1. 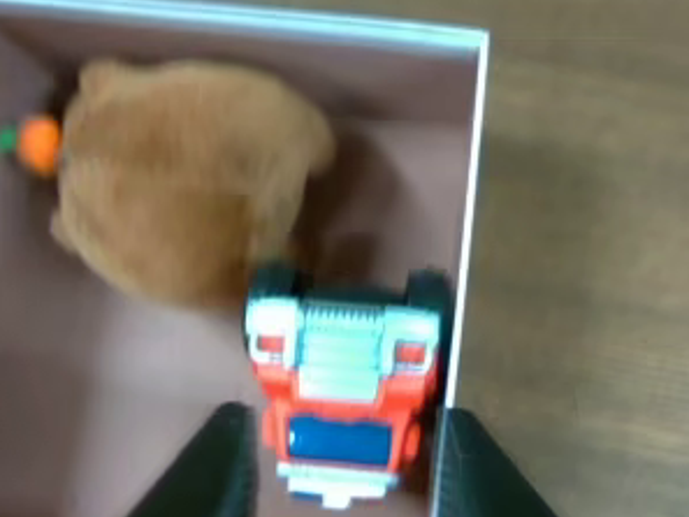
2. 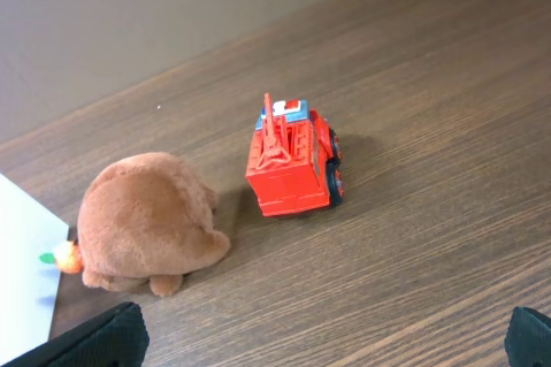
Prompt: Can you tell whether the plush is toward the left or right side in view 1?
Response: left

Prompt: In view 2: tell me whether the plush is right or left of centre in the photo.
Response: left

